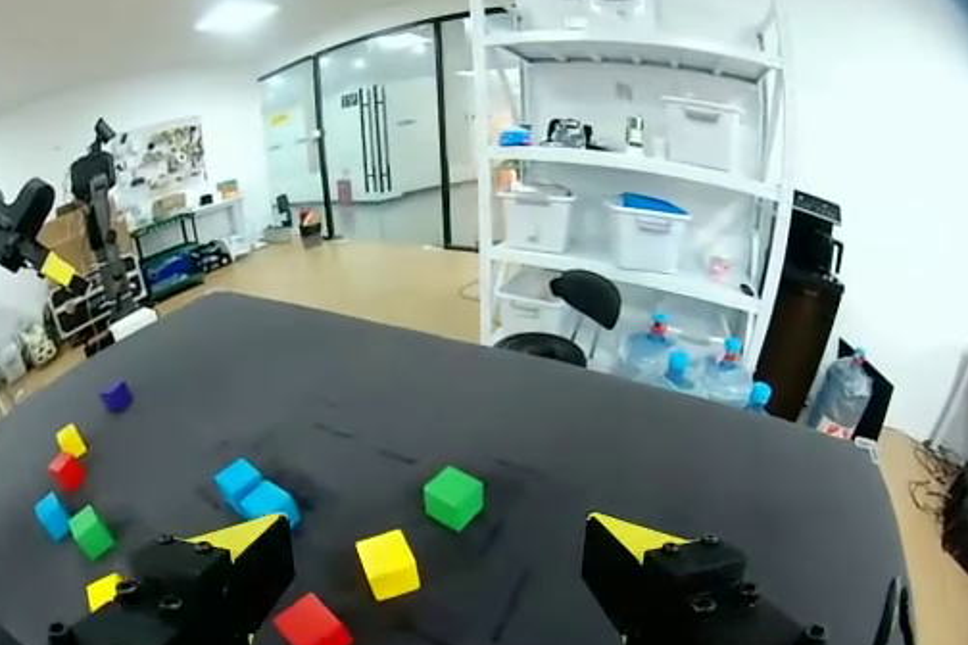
If someone viewed this photo upside down, would the red cube at column 310, row 626 look higher than the green cube at column 454, row 492 to them?
Answer:
yes
Ranking the objects by how close they appear to the image's bottom edge, closest first, does the red cube at column 310, row 626 rank above the green cube at column 454, row 492?
Answer:
yes
